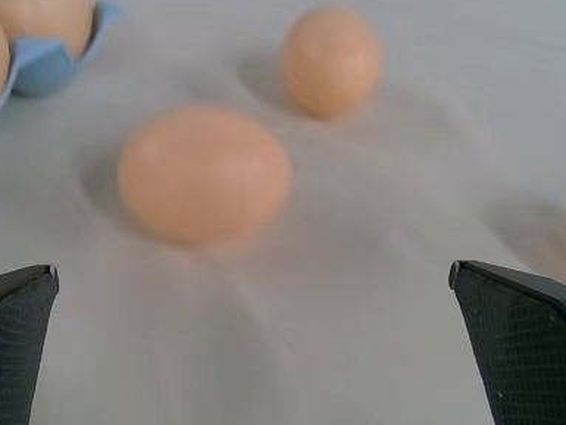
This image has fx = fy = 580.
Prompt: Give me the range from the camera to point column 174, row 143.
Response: 162 millimeters

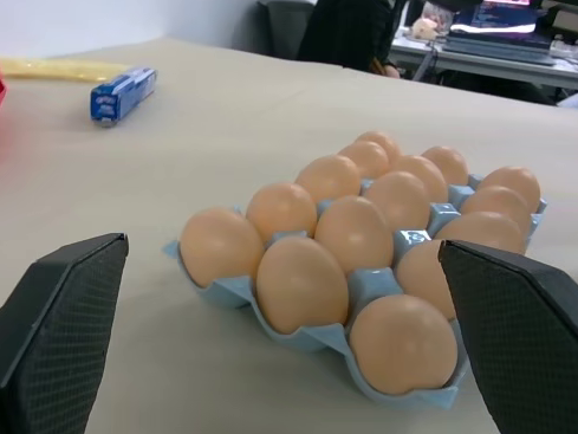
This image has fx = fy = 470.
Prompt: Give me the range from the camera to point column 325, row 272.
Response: 188 millimeters

